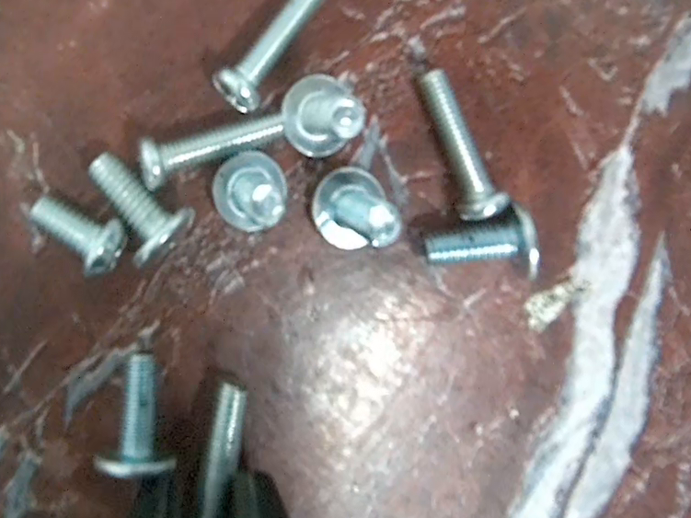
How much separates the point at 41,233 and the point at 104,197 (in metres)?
0.011

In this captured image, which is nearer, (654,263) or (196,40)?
(196,40)

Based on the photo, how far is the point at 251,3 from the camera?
0.295 ft

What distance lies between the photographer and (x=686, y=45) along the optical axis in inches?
4.52

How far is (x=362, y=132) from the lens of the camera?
0.328 feet

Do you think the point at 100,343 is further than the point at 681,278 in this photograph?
No

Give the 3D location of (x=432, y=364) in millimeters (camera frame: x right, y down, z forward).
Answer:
(13, 15, 112)

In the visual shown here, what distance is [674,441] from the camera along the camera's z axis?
0.129 meters

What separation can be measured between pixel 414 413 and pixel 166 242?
51mm

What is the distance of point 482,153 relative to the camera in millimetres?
107

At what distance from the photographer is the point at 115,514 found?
9.9 cm

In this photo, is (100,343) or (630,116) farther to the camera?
(630,116)

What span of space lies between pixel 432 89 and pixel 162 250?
0.157 feet

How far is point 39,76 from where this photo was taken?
0.082 meters

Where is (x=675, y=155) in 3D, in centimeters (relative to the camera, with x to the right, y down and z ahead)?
(5.4, -1.8, 11.8)

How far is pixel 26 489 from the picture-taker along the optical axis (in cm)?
9.4

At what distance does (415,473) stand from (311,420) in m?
0.020

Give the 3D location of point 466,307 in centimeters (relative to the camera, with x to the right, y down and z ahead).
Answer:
(1.8, 0.6, 11.1)

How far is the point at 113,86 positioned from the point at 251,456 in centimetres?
5.9

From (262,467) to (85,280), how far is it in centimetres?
4.1

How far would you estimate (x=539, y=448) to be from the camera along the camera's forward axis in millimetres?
121
